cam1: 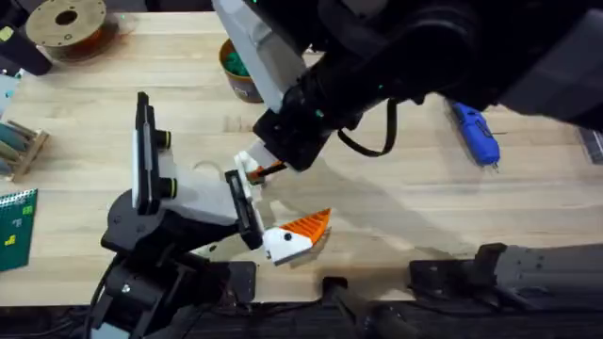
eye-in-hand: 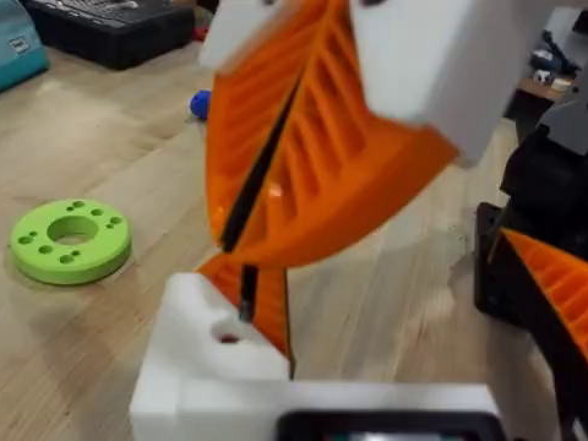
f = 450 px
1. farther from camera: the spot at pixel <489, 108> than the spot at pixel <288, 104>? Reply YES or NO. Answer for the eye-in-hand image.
NO.
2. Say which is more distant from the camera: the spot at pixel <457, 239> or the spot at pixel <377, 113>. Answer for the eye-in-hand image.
spot at pixel <457, 239>
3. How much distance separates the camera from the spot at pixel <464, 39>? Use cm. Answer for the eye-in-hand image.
10.5
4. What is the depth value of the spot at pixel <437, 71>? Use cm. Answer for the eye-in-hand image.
10.5
